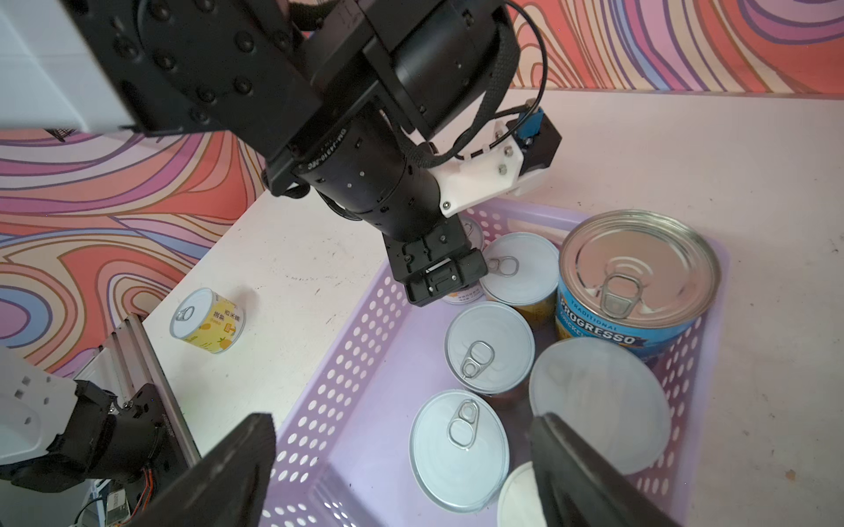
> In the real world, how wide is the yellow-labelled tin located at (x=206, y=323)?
9.5 centimeters
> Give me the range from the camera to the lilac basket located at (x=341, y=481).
29.7 centimeters
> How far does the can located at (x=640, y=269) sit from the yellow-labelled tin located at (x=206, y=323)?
49.1 centimeters
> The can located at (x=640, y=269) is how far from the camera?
19.8 centimeters
